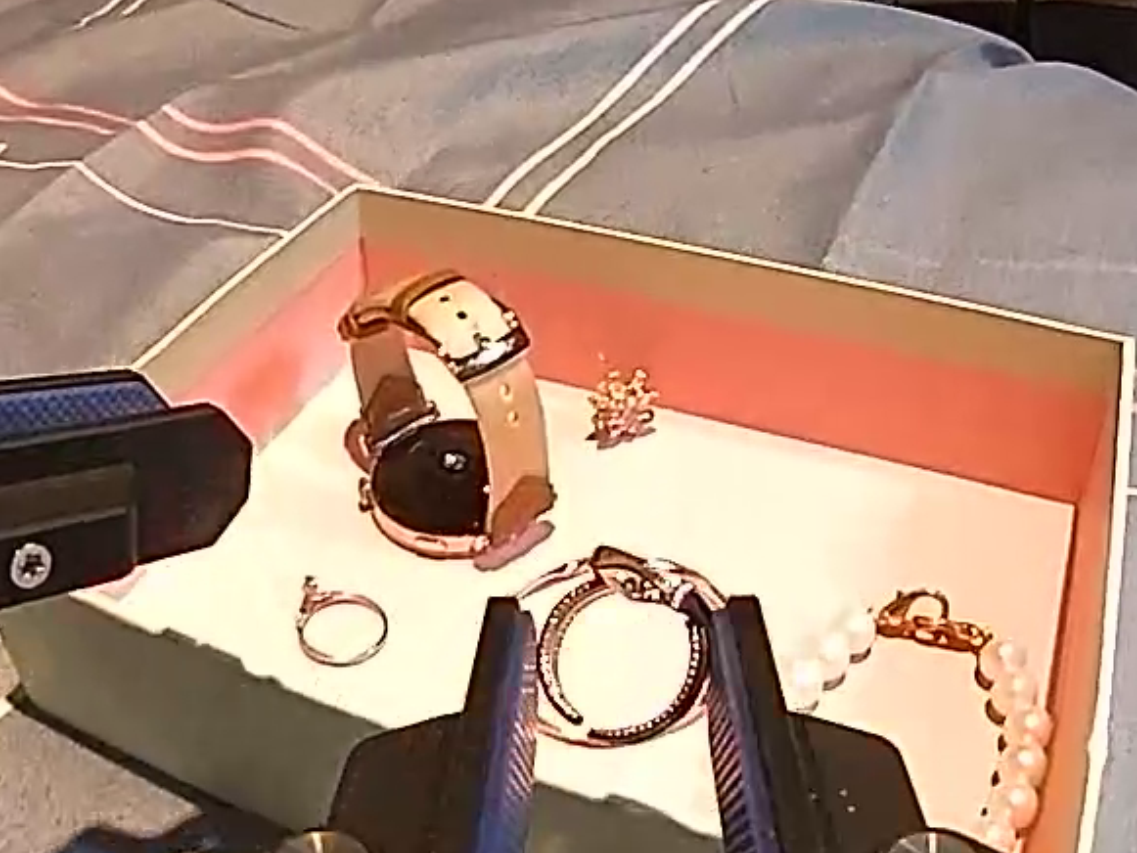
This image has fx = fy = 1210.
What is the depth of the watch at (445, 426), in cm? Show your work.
Real size ~ 6.2 cm
Endpoints: (422, 278), (467, 557)
Size in the image = sqrt((467 - 422)**2 + (557 - 278)**2) = 283 px
Depth = focal length * real size / size in the image = 1210 * 6.2 / 283 = 26.5 cm
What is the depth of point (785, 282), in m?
0.271
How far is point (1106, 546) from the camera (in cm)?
19.5
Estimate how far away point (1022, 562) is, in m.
0.256
